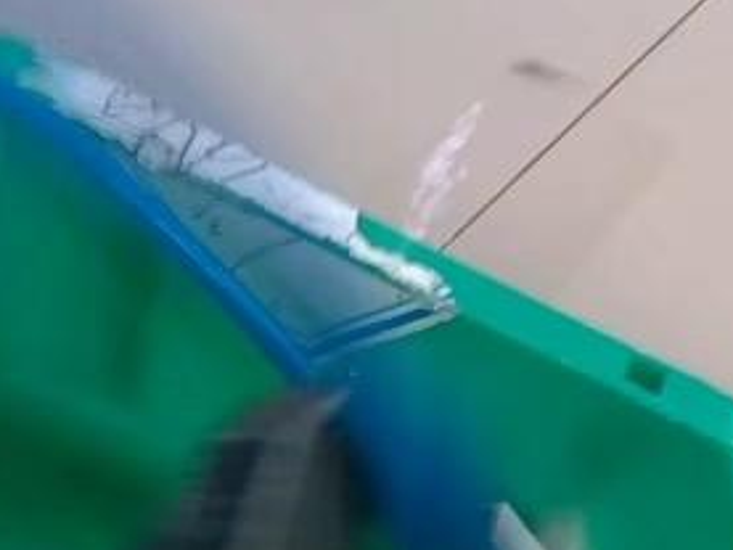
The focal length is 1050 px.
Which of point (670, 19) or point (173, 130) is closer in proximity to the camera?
point (173, 130)

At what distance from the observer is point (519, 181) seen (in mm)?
322

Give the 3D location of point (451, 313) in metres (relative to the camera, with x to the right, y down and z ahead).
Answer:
(0.014, 0.006, 0.176)

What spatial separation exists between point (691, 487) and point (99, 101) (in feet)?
0.395

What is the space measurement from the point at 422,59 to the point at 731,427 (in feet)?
0.684

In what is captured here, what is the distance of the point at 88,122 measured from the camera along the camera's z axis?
17.6cm

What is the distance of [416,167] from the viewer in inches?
12.41

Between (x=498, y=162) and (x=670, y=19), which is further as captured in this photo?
(x=670, y=19)

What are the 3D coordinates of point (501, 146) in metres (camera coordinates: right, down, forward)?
(0.043, -0.040, 0.331)

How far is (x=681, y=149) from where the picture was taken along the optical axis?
35.2 centimetres

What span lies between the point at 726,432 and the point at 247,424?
111 mm

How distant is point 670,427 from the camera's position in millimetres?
174

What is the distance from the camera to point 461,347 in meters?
0.181

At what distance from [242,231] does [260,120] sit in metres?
0.139

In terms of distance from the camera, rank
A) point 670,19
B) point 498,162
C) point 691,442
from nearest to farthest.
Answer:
point 691,442, point 498,162, point 670,19

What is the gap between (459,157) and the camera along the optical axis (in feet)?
1.057

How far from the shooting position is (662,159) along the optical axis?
0.345m

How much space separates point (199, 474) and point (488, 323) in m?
0.101

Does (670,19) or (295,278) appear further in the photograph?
(670,19)

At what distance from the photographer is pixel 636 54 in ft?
1.262

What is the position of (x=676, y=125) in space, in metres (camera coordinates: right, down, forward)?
(0.108, -0.053, 0.360)

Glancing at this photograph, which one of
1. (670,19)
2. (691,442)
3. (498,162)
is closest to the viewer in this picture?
(691,442)
